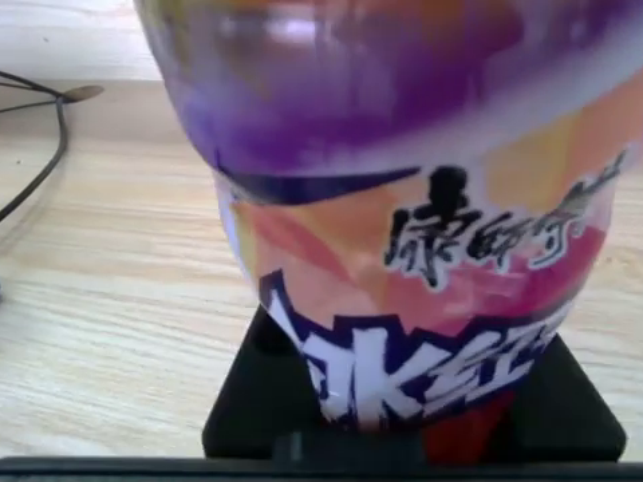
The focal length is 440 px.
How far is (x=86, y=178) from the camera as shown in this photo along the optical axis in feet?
1.14

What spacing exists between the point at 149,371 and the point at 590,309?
0.20 meters

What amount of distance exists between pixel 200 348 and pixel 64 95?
1.381 feet

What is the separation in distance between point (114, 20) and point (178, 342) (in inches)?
15.91

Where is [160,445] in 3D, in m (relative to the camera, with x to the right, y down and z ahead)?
(-0.063, 0.080, 0.177)

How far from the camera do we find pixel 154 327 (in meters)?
0.22

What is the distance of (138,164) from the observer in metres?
0.35

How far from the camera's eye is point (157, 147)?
1.220 feet

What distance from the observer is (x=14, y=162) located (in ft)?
1.27

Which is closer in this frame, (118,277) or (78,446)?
(78,446)

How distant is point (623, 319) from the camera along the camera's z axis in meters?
0.19

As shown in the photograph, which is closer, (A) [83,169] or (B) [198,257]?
(B) [198,257]

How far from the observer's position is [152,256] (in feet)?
0.87

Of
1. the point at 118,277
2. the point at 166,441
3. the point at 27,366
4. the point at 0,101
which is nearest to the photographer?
the point at 166,441

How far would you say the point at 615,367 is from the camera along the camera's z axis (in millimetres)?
170

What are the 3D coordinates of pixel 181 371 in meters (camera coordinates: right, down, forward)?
(-0.062, 0.059, 0.202)

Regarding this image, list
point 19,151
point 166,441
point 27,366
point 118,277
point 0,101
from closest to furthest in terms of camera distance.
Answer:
point 166,441, point 27,366, point 118,277, point 19,151, point 0,101

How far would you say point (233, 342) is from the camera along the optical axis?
0.686 ft

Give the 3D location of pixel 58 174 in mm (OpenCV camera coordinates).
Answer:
(-207, -53, 361)

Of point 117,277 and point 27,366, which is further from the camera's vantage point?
point 117,277

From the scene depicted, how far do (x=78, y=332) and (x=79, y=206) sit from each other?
123mm

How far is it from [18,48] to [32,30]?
0.04 meters

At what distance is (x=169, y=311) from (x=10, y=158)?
272mm
